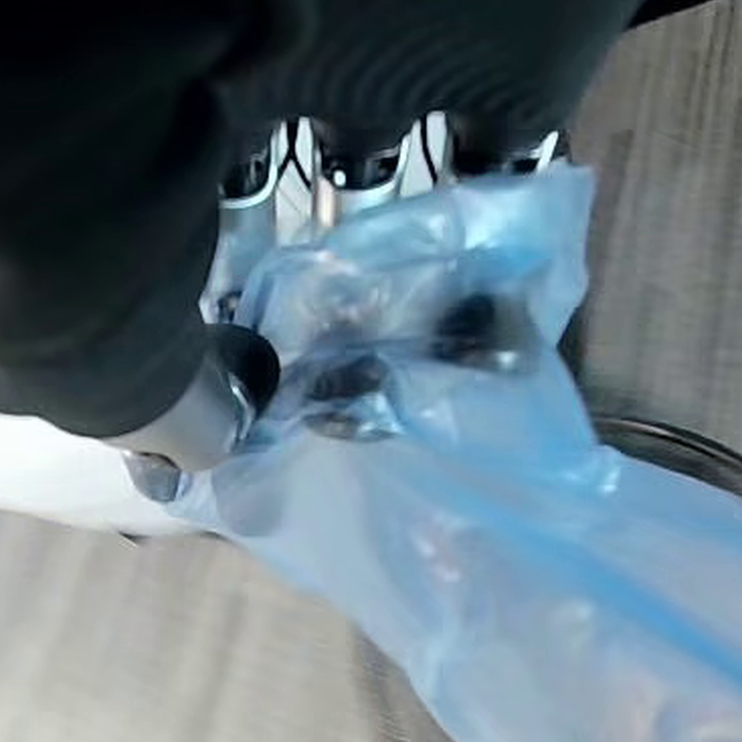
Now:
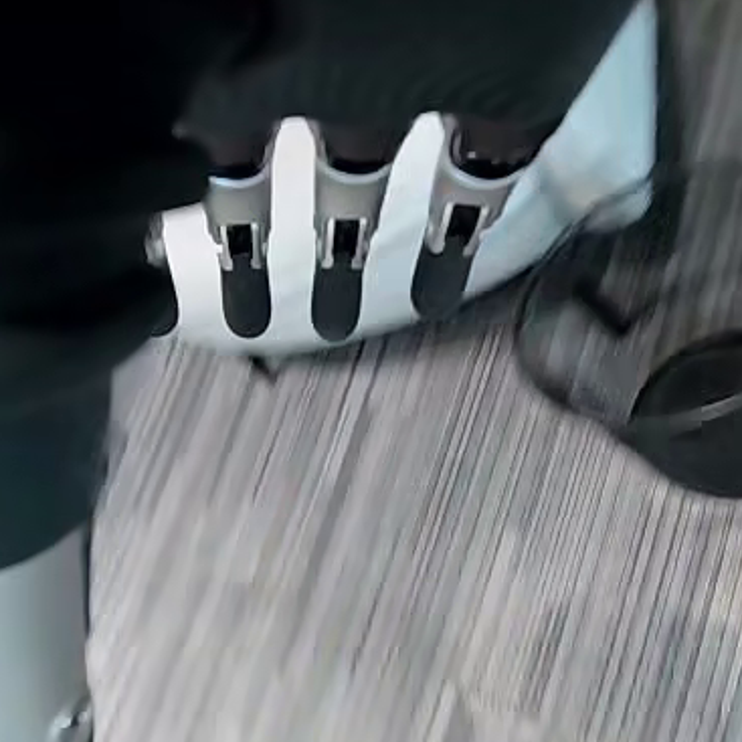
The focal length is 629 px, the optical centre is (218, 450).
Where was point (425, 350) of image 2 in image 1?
hidden
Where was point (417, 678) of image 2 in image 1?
out of view
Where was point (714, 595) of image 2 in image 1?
out of view
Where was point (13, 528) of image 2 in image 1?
on the gripper
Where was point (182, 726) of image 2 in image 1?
out of view
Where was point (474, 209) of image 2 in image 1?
on the gripper
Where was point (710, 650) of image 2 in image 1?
out of view
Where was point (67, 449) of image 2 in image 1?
on the gripper
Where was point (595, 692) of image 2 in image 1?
out of view
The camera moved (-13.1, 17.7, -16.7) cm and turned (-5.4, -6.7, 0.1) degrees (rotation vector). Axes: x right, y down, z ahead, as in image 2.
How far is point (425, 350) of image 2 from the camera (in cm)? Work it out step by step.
Same point in image 1: hidden, so can't triangulate
Depth ≈ 88.3 cm
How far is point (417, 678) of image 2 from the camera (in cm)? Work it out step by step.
Same point in image 1: out of view, so can't triangulate
Depth ≈ 72.9 cm
